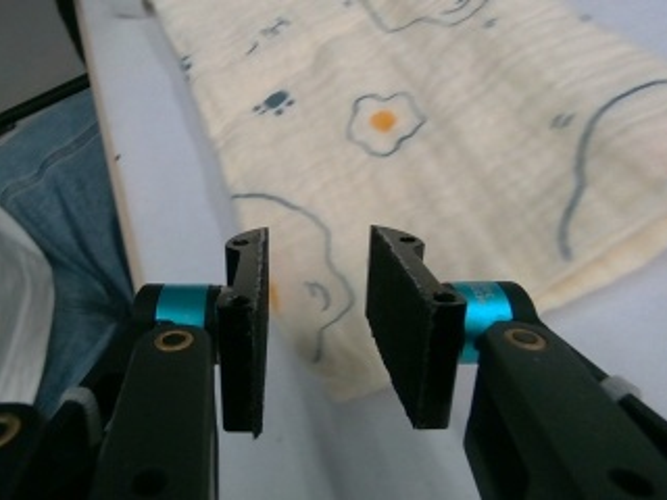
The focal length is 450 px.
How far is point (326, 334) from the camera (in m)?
0.137
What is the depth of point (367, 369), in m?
0.128
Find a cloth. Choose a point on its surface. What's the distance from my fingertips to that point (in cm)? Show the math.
Where the fingertips would meet: pixel (308, 275), depth ≈ 11.2 cm
Cloth: pixel (465, 121), depth ≈ 16.0 cm
Forward = object depth - fingertip depth = 16.0 - 11.2 = 4.8 cm
Right of the fingertips ≈ 6.0 cm
Down from the fingertips ≈ -5.2 cm
Total distance = √(forward² + right² + down²) = √(4.8² + 6.0² + (-5.2)²) = 9.3 cm
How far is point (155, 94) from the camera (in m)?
0.224
